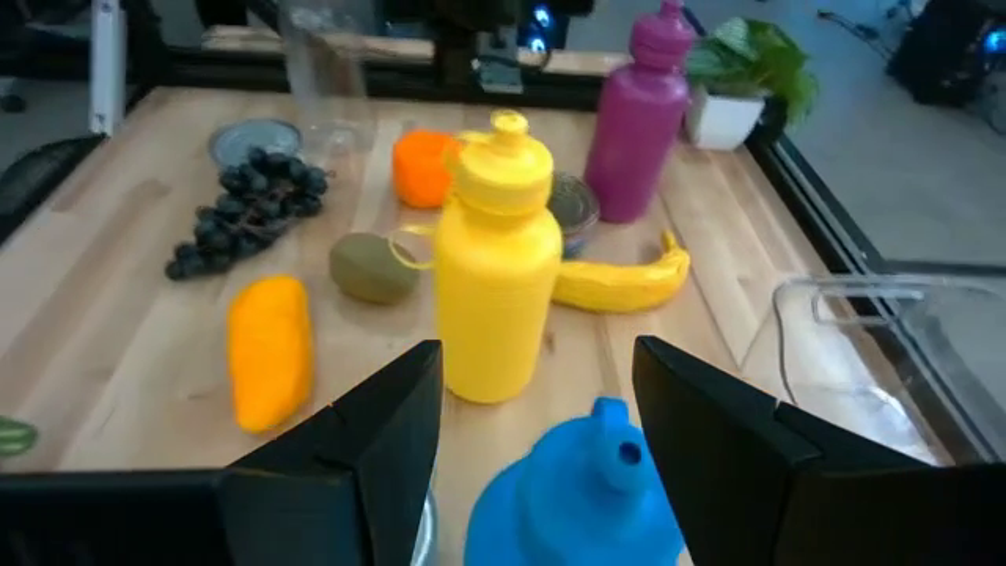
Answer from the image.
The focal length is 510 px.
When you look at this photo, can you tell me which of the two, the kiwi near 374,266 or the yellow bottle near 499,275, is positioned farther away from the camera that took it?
The kiwi
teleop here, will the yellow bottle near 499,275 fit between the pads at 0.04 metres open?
Nope
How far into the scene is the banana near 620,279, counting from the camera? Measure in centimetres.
Roughly 40.3 centimetres
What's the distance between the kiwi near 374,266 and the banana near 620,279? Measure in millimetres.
Roughly 189 millimetres
